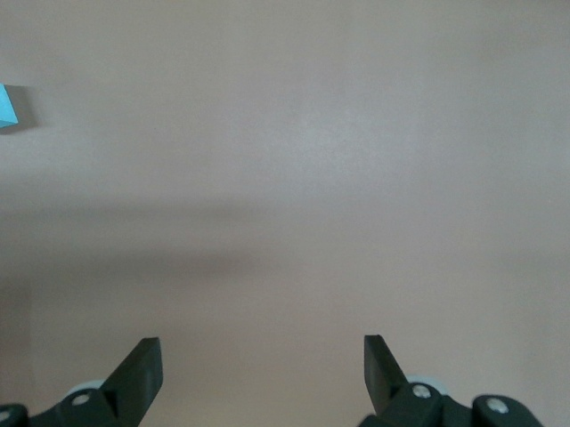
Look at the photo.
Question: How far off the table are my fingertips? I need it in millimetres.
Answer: 425 mm

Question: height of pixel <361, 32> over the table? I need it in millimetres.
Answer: 0 mm

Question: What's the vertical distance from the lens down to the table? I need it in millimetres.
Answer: 580 mm

